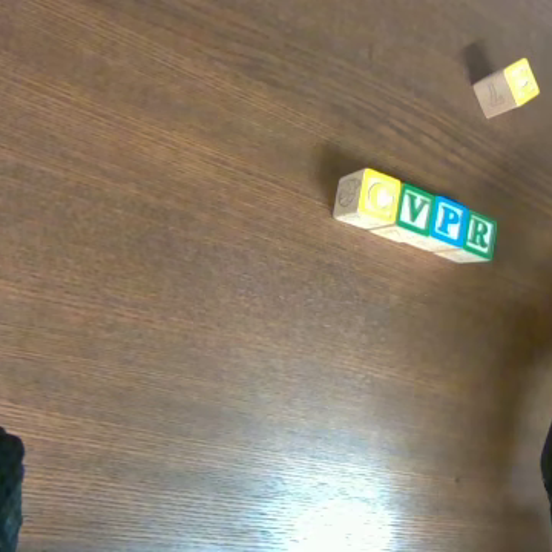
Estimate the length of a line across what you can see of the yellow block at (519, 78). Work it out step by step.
Real span ≈ 3.1 cm
Edge pixels: (514, 64), (529, 100)
Apparent span = √((529 - 514)² + (100 - 64)²) = 39 px
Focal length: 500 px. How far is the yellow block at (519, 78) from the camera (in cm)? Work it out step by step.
Depth = focal length × real span / apparent span = 500 × 3.1 / 39 = 39.7 cm
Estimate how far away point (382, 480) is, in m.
0.35
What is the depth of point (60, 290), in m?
0.26
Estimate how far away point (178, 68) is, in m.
0.30
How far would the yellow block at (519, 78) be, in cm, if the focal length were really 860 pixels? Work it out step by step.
Depth = focal length × real span / apparent span = 860 × 3.1 / 39 = 68.4 cm
